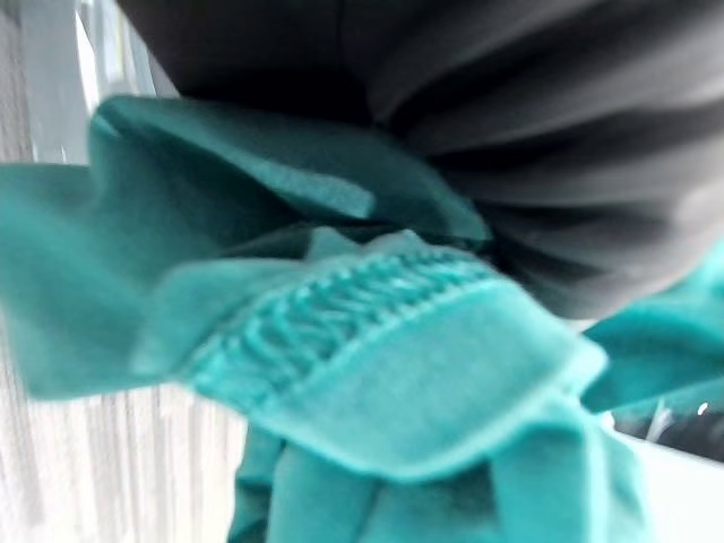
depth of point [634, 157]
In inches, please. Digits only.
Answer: 2.6
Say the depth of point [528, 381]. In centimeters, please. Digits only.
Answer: 7.2
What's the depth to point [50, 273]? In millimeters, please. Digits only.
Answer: 85
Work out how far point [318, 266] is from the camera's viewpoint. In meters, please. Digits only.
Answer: 0.070
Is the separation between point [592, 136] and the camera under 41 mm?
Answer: no
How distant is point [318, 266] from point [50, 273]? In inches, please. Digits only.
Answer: 2.7
